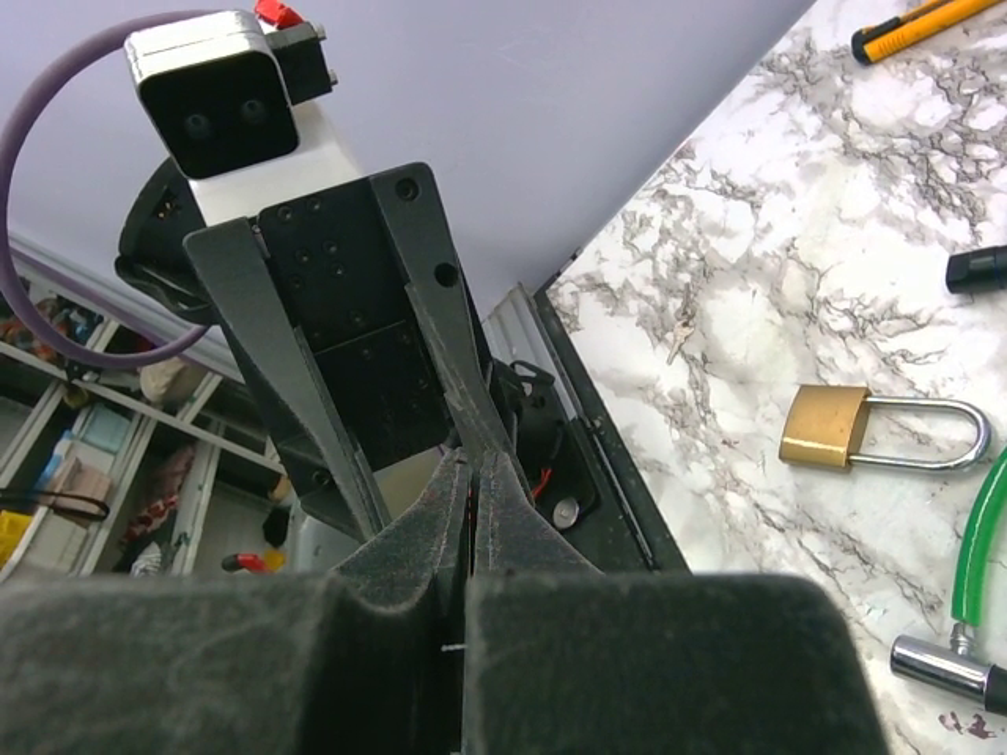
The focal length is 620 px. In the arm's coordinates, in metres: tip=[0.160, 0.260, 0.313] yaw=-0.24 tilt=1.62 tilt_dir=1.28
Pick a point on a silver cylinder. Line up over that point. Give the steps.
Silver cylinder: at (932, 664)
Where the gripper would land: (936, 716)
Offset right in the image ≈ 0.014 m
Offset up in the image ≈ 0.016 m
Image right, in the arm's axes = (cos(yaw), sin(yaw)) = (cos(-0.24), sin(-0.24)) = (0.971, -0.238)
Image up, in the arm's axes = (-sin(yaw), cos(yaw)) = (0.238, 0.971)
Move = offset right × image right + offset up × image up = 0.014 × (0.971, -0.238) + 0.016 × (0.238, 0.971) = (0.017, 0.012) m
Goal = tip + move = (0.160, 0.260) + (0.017, 0.012) = (0.177, 0.272) m
Length of the move = √(0.017² + 0.012²) = 0.021 m
Lined up to begin with (within 0.02 m)? 0.021 ≥ 0.02, so no
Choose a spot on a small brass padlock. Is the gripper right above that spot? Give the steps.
Small brass padlock: at (826, 420)
Where the gripper would land: (936, 716)
Offset right in the image ≈ 0.017 m, after correcting for the viewing angle (in raw pixels, the point is left of the landing spot)
Offset up in the image ≈ 0.169 m
Image right, in the arm's axes = (cos(yaw), sin(yaw)) = (cos(-0.24), sin(-0.24)) = (0.971, -0.238)
Image up, in the arm's axes = (-sin(yaw), cos(yaw)) = (0.238, 0.971)
Move = offset right × image right + offset up × image up = 0.017 × (0.971, -0.238) + 0.169 × (0.238, 0.971) = (0.057, 0.160) m
Goal = tip + move = (0.160, 0.260) + (0.057, 0.160) = (0.217, 0.420) m
Length of the move = √(0.057² + 0.160²) = 0.170 m
Lined up (within 0.02 m)? 0.170 ≥ 0.02, so no
